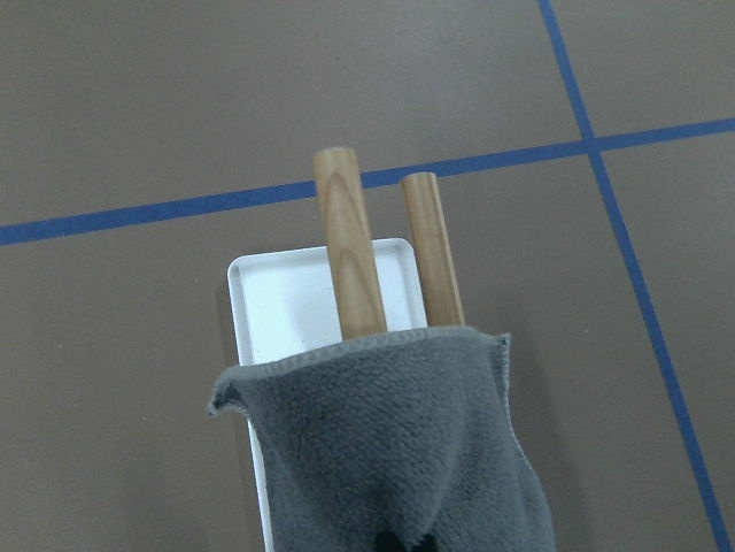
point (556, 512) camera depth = 0.309 m
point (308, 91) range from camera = 0.325 m
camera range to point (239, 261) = 0.289 m
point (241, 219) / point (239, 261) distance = 0.026 m
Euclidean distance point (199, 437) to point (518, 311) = 0.197 m
